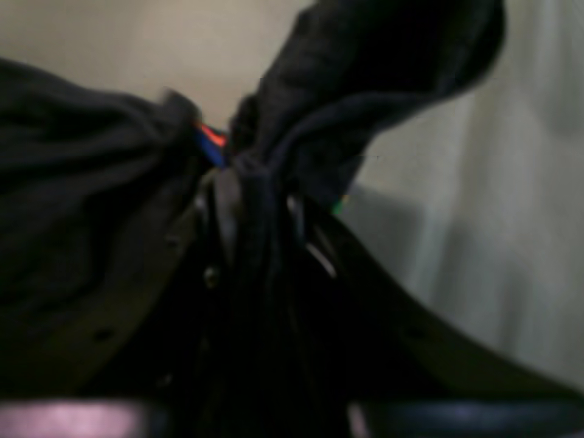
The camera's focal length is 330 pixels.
[request] Let me check the distance from pixel (12,40) to pixel (315,104). Use centimeters.
[reply] roughly 27 cm
[request] For this image, determine the depth of pixel (549,98). Use centimeters.
[reply] roughly 21 cm
[request] Depth reading at pixel (12,40), in centimeters?
[reply] roughly 24 cm
[request] does pixel (515,93) sit further than 10 cm away from the lens
[reply] yes
[request] So how far is pixel (243,31) from pixel (515,93), in centimeters?
[reply] roughly 18 cm
[request] Would you say pixel (243,31) or pixel (315,104) is farther from the camera?
[reply] pixel (243,31)
[request] is pixel (348,109) closer than 6 cm to the camera
[reply] no
[request] distance from camera to pixel (575,104), in centimeters?
[reply] roughly 21 cm
